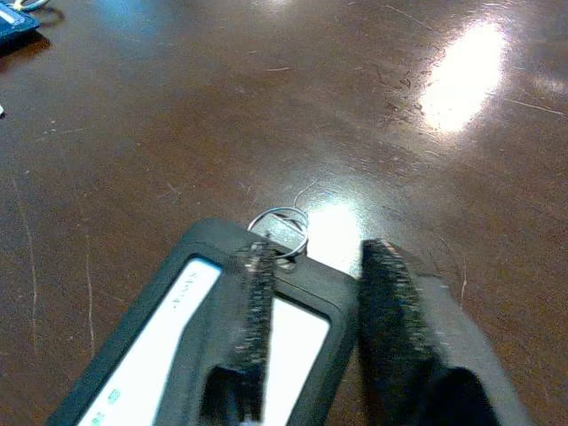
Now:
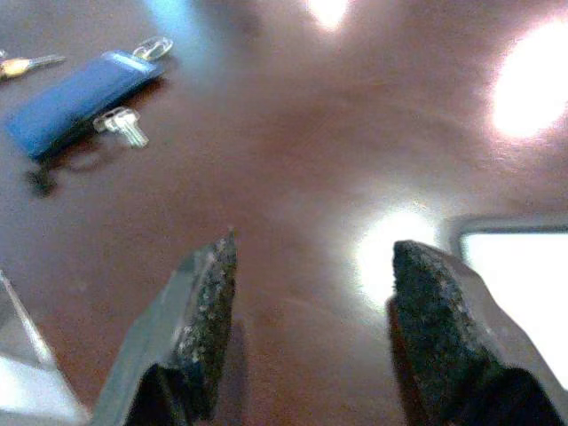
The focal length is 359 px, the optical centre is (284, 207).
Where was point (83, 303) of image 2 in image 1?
out of view
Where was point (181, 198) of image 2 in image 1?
[35, 184]
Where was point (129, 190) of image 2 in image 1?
out of view
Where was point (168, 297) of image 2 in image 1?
on the gripper
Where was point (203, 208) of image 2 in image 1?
[60, 198]
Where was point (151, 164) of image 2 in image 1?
[5, 139]
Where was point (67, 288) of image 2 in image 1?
out of view
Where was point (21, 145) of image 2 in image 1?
out of view
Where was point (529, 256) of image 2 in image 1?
hidden
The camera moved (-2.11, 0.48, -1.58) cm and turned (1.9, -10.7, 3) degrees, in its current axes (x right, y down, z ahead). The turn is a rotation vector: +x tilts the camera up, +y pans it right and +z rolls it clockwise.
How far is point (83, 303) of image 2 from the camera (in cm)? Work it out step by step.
In image 1: out of view, so can't triangulate
Estimated depth ≈ 14.3 cm
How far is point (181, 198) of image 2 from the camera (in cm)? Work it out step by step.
In image 1: (35, 184)
Lens distortion: small
With the camera's turn undone = (35, 184) rotated by (-1.9, 10.7, -3) degrees = (124, 208)
Shift in x = 124 - 181 = -57 px
Pixels from centre = 124 - 284 = -160 px
Depth = (focal length · move right - pixels from centre · move ahead) / shift = (359 · (-2.11) - (-160) · (-1.58)) / (-57) = (-757.49 - 252.8) / (-57) = -1010.29 / (-57) = 17.7 cm
